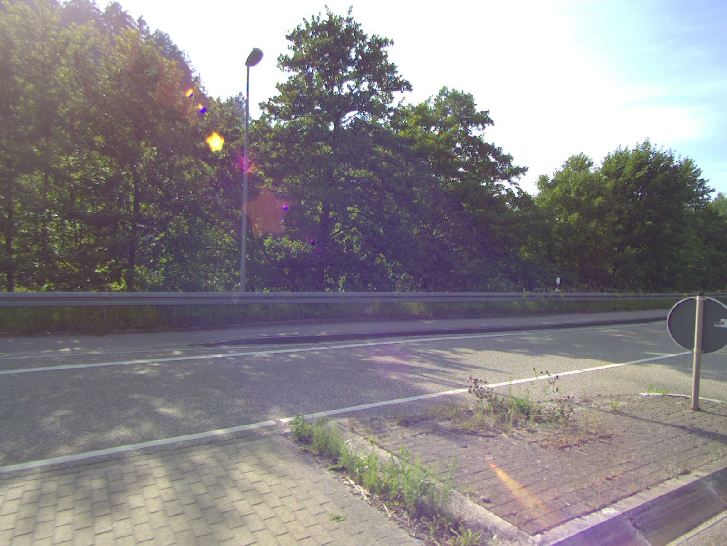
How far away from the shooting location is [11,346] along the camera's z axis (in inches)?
322

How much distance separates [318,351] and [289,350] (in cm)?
58

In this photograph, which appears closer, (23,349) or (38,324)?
(23,349)

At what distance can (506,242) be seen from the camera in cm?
2222

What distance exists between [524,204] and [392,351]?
71.7 feet

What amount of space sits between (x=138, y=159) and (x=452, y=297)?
10.4 metres

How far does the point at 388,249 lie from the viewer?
19133 millimetres

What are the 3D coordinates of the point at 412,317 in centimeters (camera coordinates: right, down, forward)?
(148, 131, 1374)

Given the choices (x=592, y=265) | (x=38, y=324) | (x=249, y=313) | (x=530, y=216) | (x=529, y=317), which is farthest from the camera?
(x=592, y=265)

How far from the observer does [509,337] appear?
441 inches

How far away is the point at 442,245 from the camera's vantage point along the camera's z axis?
2368 centimetres

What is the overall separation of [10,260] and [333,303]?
334 inches

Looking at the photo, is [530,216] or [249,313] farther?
[530,216]

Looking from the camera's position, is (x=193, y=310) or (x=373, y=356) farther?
(x=193, y=310)

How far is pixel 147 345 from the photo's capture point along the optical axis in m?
8.87

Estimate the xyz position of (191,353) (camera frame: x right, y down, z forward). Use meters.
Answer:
(-3.10, 1.40, 7.93)

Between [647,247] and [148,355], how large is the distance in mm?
31748

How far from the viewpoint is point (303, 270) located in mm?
17224

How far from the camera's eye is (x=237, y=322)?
11448 mm

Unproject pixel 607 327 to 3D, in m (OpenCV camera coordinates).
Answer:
(7.47, 1.62, 14.10)

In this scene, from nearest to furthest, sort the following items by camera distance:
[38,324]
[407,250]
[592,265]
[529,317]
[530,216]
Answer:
[38,324] < [529,317] < [407,250] < [530,216] < [592,265]

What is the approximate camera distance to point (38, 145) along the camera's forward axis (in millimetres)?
11447

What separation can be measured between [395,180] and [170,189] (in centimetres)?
907
